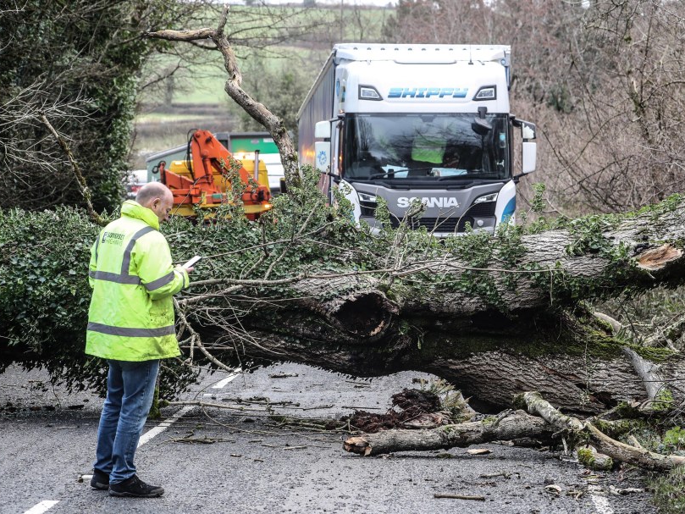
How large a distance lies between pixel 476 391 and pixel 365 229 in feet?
6.05

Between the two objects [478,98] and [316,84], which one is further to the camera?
[316,84]

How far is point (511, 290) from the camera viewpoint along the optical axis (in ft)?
48.9

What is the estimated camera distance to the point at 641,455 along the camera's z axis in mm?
11449

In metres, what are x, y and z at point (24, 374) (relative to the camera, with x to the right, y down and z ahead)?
(-3.81, 1.41, 20.56)

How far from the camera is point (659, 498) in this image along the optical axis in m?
10.4

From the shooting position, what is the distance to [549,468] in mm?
12488

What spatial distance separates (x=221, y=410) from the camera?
16.7 m

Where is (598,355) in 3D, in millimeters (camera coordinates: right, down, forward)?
(2279, 875, 15212)

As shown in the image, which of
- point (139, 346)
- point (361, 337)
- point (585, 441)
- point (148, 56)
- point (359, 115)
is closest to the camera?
point (139, 346)

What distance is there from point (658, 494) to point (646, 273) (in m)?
4.14

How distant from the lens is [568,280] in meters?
14.5

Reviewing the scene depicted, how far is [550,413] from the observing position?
42.8ft

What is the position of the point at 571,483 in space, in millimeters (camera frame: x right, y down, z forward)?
(1565, 1542, 11643)

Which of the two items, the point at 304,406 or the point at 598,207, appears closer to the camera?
the point at 304,406

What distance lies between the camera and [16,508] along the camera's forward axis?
1011 cm

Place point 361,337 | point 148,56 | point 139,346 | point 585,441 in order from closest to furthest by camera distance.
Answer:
1. point 139,346
2. point 585,441
3. point 361,337
4. point 148,56

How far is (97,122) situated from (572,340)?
18.6m

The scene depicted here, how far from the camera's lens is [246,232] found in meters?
15.9

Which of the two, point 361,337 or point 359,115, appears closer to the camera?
point 361,337

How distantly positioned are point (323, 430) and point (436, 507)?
442cm

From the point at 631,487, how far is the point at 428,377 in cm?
926

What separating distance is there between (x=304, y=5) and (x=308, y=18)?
1.33 meters
